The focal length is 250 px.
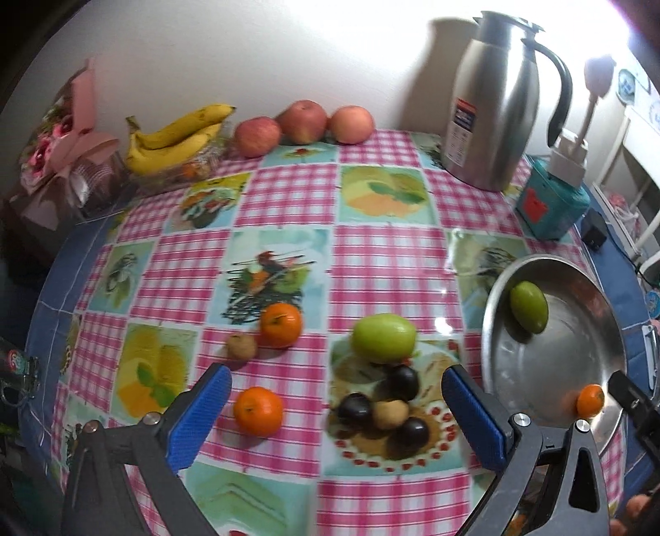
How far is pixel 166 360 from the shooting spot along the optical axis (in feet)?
0.686

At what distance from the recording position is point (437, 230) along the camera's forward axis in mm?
265

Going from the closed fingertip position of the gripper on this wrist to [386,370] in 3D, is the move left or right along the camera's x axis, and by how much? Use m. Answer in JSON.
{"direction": "right", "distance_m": 0.043}

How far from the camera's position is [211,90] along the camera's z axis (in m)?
0.311

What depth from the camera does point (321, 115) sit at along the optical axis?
33.9 centimetres

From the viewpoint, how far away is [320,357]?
207 mm

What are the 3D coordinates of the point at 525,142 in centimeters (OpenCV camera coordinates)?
(26.2, -20.3, 22.8)

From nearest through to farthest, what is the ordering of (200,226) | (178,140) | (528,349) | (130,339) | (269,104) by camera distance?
(528,349)
(130,339)
(200,226)
(178,140)
(269,104)

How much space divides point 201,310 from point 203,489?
7.01 inches

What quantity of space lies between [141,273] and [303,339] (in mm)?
245

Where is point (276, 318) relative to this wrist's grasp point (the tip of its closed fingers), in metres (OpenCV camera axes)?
(-0.045, -0.012, 0.063)

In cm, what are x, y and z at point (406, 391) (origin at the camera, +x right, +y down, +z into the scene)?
(5.2, 7.3, 16.9)

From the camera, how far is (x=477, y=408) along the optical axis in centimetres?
7.6

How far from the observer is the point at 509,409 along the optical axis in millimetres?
167

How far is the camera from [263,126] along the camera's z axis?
12.83 inches

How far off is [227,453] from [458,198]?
1.247 feet

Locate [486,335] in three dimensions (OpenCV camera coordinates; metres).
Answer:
(0.120, 0.035, 0.171)

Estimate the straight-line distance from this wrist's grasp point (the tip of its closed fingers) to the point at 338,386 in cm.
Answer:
7.7

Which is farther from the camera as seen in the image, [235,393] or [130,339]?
[130,339]

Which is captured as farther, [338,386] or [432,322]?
[432,322]

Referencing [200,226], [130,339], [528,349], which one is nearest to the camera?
[528,349]

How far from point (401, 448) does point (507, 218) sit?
30.3 cm

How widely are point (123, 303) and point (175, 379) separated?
0.145 metres

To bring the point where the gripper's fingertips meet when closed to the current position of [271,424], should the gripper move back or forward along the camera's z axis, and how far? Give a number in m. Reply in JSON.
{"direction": "forward", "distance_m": 0.028}

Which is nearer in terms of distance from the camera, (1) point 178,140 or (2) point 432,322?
(2) point 432,322

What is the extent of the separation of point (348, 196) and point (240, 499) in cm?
33.7

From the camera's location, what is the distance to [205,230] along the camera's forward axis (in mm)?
287
